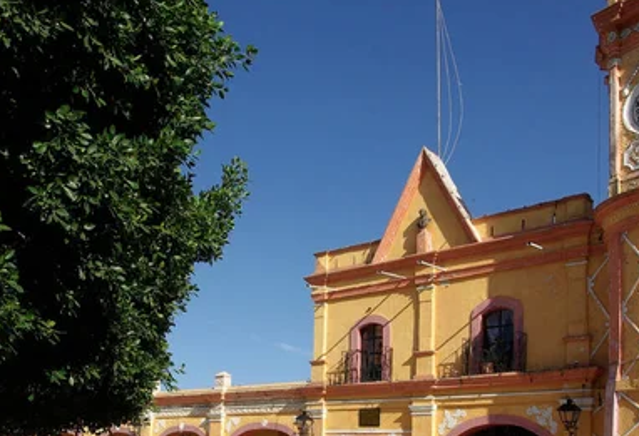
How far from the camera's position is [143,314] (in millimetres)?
8296

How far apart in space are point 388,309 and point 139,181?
18042mm

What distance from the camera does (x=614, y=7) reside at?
2024 cm

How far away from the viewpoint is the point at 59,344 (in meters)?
7.66

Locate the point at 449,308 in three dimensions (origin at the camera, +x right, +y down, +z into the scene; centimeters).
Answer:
(329, 229, 2344)

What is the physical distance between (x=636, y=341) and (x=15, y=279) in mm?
14721

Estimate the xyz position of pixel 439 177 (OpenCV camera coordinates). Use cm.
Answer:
(319, -107, 2484)

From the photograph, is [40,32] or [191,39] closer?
[40,32]

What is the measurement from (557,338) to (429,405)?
3.84 meters

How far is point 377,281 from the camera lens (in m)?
25.4

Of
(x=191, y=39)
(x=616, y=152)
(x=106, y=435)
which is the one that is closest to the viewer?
(x=191, y=39)

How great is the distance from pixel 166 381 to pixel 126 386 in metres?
0.79

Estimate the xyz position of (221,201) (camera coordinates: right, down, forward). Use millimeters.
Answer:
(-1035, -175, 9799)

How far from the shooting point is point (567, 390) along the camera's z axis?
20.2 metres

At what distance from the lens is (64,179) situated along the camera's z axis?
6493 millimetres

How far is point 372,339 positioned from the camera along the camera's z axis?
83.5ft

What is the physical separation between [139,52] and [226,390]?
22422mm

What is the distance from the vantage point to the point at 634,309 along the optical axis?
1857cm

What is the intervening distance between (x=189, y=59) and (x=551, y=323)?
1505 cm

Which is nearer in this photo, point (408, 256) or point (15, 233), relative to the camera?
point (15, 233)

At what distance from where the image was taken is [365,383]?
81.0 ft

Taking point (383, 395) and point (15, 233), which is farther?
point (383, 395)

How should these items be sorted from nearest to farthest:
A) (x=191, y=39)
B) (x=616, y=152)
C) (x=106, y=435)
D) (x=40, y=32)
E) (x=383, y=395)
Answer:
(x=40, y=32) → (x=191, y=39) → (x=616, y=152) → (x=383, y=395) → (x=106, y=435)
